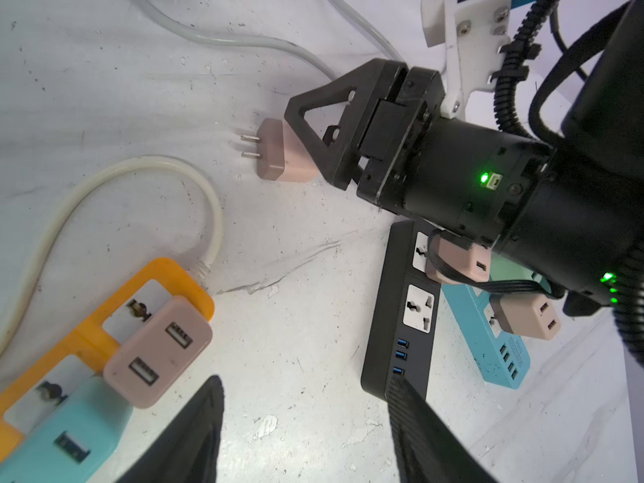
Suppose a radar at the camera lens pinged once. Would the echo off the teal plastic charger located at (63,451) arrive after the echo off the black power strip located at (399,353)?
no

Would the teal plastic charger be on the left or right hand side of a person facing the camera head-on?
right

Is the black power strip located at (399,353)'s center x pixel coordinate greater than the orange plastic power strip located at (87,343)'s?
yes

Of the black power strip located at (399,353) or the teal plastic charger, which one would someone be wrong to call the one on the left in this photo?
the black power strip

